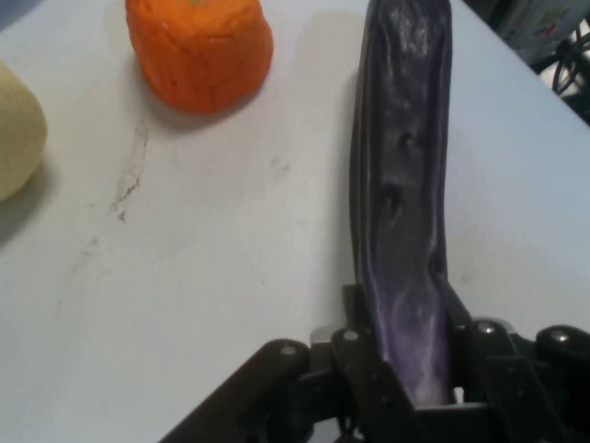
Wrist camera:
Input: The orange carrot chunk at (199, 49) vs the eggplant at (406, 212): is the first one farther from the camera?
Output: Yes
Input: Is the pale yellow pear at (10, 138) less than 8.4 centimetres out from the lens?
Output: No
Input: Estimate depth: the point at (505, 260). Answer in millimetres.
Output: 251
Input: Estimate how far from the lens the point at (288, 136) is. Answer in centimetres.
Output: 26
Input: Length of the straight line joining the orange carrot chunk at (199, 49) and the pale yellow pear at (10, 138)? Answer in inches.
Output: 3
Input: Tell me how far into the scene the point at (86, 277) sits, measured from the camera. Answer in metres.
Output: 0.24
